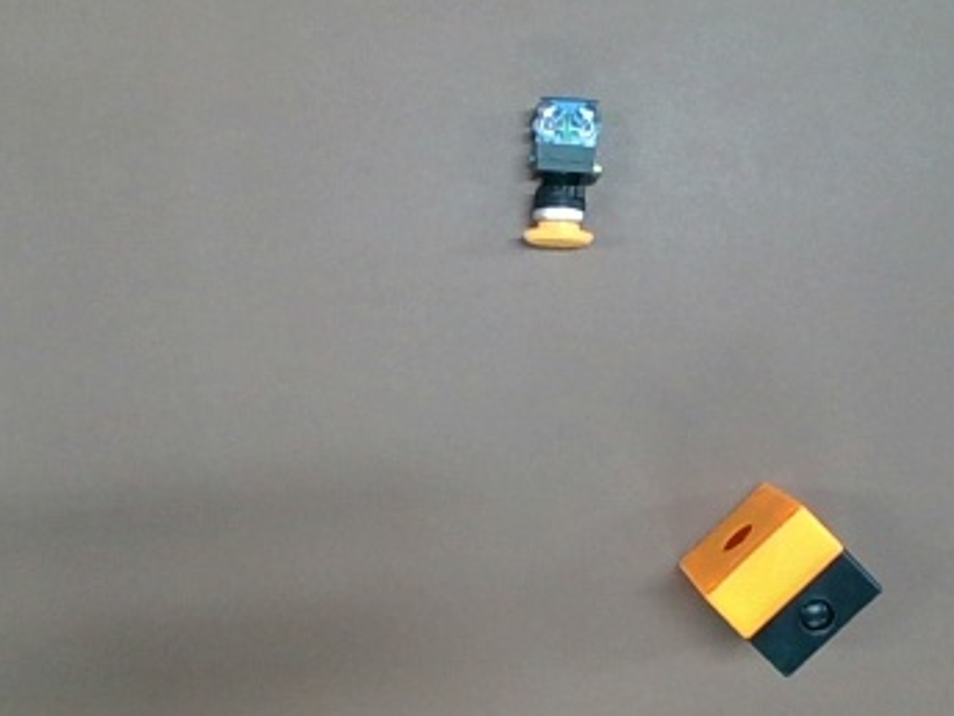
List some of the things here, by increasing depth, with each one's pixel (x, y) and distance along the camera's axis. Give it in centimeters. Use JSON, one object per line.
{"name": "orange and black block", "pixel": [772, 567], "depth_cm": 57.2}
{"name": "blue and yellow connector", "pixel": [564, 129], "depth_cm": 59.1}

